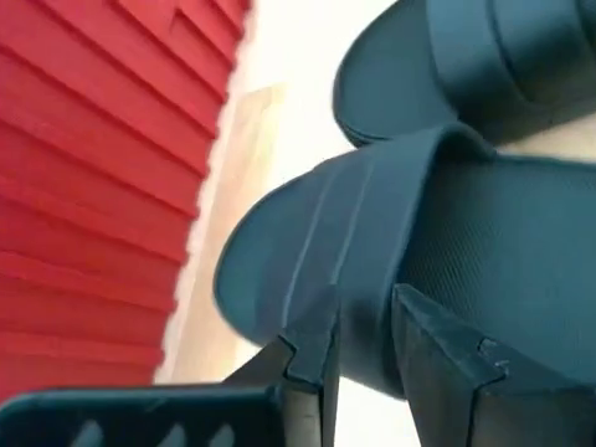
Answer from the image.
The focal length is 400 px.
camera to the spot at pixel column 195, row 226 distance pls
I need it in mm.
282

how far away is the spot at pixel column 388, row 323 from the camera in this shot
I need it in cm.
10.3

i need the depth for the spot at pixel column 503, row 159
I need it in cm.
14.6

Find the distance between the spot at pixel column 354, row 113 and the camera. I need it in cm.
19.6

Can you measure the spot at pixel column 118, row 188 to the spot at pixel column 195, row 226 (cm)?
6.0

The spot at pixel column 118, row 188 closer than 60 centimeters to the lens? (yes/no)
yes

